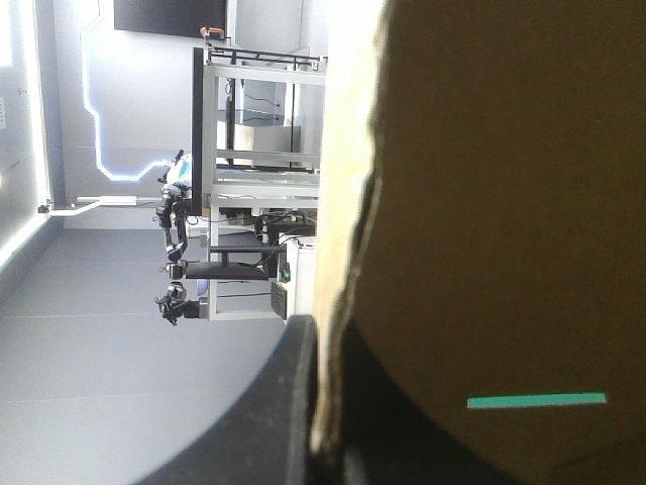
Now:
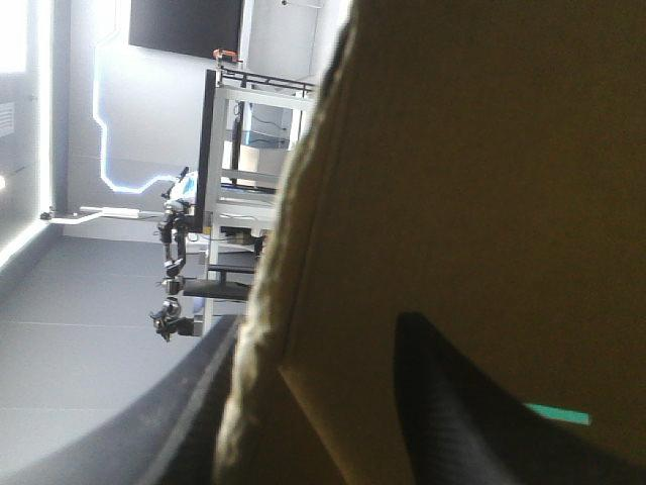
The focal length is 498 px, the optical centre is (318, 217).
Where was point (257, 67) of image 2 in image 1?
[246, 42]
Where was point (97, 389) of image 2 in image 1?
[109, 376]
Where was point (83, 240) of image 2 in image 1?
[83, 231]
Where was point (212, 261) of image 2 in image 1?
[213, 243]
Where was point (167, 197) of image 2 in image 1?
[163, 182]
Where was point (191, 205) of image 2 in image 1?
[188, 188]
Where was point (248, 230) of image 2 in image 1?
[248, 210]
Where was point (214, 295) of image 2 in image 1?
[217, 276]
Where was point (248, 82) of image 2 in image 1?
[238, 59]
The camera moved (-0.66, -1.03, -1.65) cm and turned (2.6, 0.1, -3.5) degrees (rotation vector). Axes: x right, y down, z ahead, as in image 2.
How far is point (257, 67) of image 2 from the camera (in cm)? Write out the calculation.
Same point in image 1: (246, 42)
Lens distortion: small
Corrected for the turn = (246, 42) rotated by (-2.6, -0.1, 3.5) degrees = (256, 63)
Disparity in y = 63 - 67 = -4 px, too small to triangulate
Estimated depth ~ 449.1 cm
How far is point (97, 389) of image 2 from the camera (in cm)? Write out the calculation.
Same point in image 1: (109, 376)
Lens distortion: small
Corrected for the turn = (109, 376) rotated by (-2.6, -0.1, 3.5) degrees = (95, 388)
Disparity in x = 95 - 97 = -2 px, too small to triangulate
Estimated depth ~ 301.8 cm
